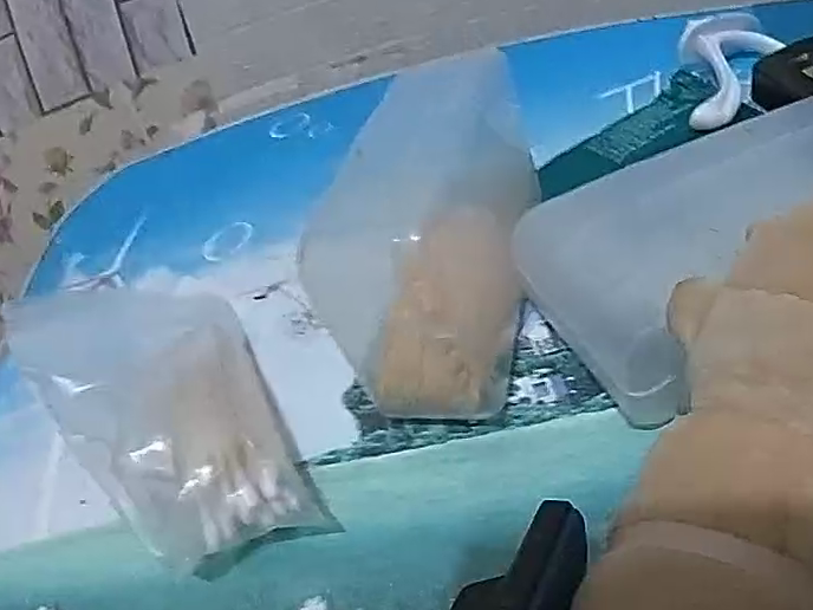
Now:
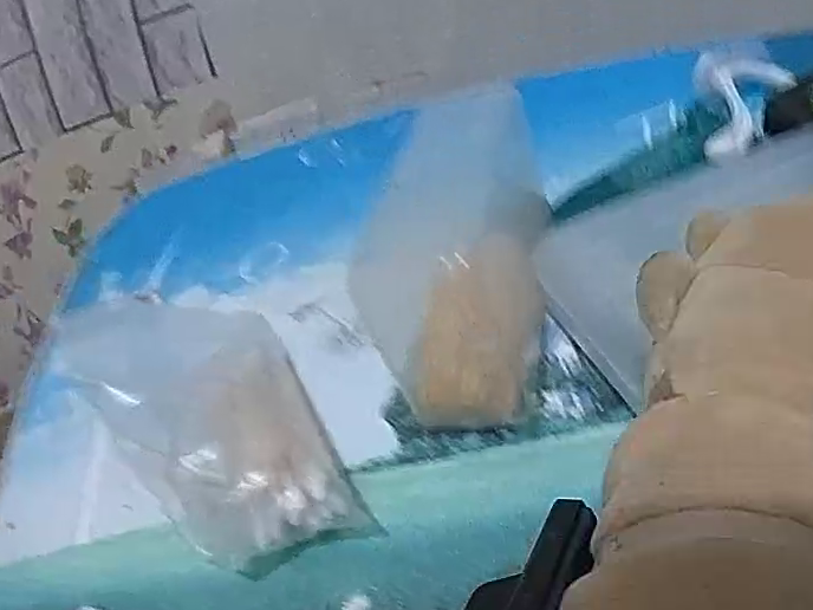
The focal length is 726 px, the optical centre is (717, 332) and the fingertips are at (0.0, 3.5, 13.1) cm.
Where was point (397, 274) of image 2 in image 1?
[366, 254]
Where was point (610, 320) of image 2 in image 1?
[592, 304]
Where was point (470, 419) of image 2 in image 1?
[436, 408]
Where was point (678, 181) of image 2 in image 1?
[663, 153]
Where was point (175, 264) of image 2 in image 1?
[138, 245]
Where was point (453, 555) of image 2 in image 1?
[414, 555]
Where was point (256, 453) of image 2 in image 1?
[209, 446]
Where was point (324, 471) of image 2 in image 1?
[278, 464]
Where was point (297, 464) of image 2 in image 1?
[250, 457]
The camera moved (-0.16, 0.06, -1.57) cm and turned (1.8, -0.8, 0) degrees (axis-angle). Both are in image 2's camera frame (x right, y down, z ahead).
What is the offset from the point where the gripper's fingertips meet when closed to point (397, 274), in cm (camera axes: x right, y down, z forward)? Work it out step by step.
Same point in image 1: (366, 254)
Lens distortion: too large to triangulate
Estimated depth ~ 14.5 cm
Right of the camera ~ -6.9 cm
Down from the camera ~ -1.2 cm
Offset = (right, down, depth) - fingertips = (-6.9, -1.2, 14.5) - (0.0, 3.5, 13.1) = (-6.9, -4.7, 1.4) cm
Between the fingers? no
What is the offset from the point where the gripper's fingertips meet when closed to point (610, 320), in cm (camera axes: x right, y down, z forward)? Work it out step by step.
Same point in image 1: (592, 304)
Lens distortion: small
With the camera's turn undone = (592, 304) rotated by (-1.8, 0.8, 0) degrees = (602, 327)
Shift in x = 602 - 610 = -8 px, too small to triangulate
Estimated depth ~ 17.9 cm
Right of the camera = (x - centre x) * depth / focal length = (610 - 717) * 17.9 / 726 = -2.6 cm
Down from the camera = (y - centre y) * depth / focal length = (320 - 332) * 17.9 / 726 = -0.3 cm
Offset = (right, down, depth) - fingertips = (-2.6, -0.3, 17.9) - (0.0, 3.5, 13.1) = (-2.6, -3.8, 4.8) cm
Between the fingers? no
